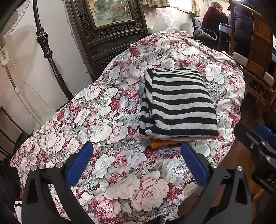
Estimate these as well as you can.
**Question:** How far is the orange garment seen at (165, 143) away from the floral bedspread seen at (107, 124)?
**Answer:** 276 mm

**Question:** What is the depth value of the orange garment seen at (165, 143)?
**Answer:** 287 mm

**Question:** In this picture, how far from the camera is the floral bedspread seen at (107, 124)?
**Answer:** 455 mm

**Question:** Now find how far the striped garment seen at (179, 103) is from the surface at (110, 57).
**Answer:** 672 mm

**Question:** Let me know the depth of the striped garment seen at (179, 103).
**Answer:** 267 mm

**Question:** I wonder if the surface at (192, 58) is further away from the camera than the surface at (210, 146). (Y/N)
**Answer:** Y

